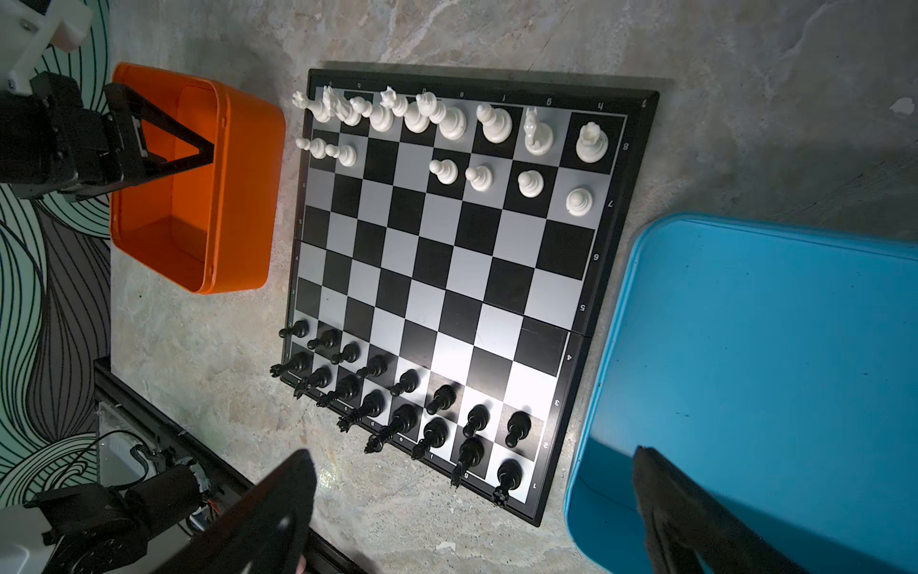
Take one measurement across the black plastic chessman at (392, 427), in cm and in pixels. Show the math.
Real size ≈ 4.9 cm
Edge pixels: (364, 450), (415, 410)
Size in pixels = √((415 − 364)² + (450 − 410)²) = 65 px
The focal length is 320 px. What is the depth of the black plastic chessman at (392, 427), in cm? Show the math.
Distance = focal length × real size ÷ size in pixels = 320 × 4.9 ÷ 65 = 24.1 cm
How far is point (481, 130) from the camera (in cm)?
22.6
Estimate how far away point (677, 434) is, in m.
0.208
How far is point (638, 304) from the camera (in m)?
0.210
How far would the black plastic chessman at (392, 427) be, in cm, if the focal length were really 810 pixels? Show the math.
Distance = focal length × real size ÷ size in pixels = 810 × 4.9 ÷ 65 = 61.1 cm
